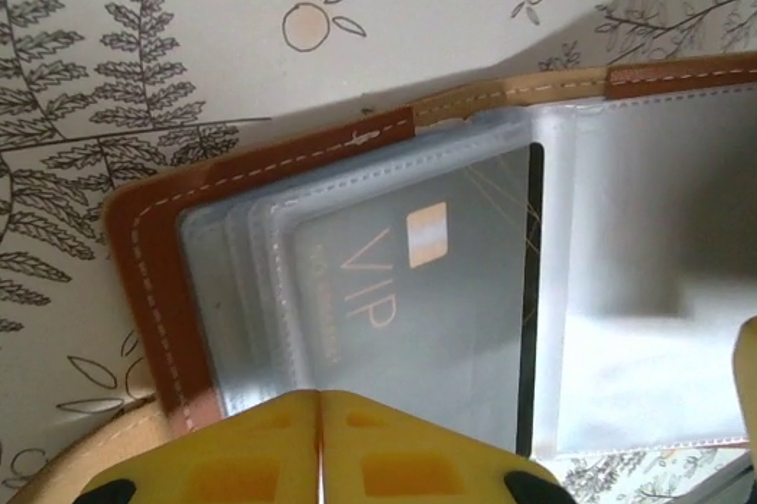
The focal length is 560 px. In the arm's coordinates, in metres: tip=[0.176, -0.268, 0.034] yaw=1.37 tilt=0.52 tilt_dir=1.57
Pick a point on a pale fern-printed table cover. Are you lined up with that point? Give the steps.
Pale fern-printed table cover: at (68, 31)
Where the gripper would land: (294, 383)
Offset right in the image ~ -0.027 m
Offset up in the image ~ 0.062 m
Image right, in the arm's axes = (cos(yaw), sin(yaw)) = (cos(1.37), sin(1.37)) = (0.199, 0.980)
Image up, in the arm's axes = (-sin(yaw), cos(yaw)) = (-0.980, 0.199)
Move = offset right * image right + offset up * image up = -0.027 * (0.199, 0.980) + 0.062 * (-0.980, 0.199) = (-0.066, -0.014) m
New position = tip + move = (0.176, -0.268) + (-0.066, -0.014) = (0.110, -0.282) m
Distance to move = sqrt((-0.066)**2 + (-0.014)**2) = 0.067 m
Lined up (within 0.02 m)? 0.067 >= 0.02, so no
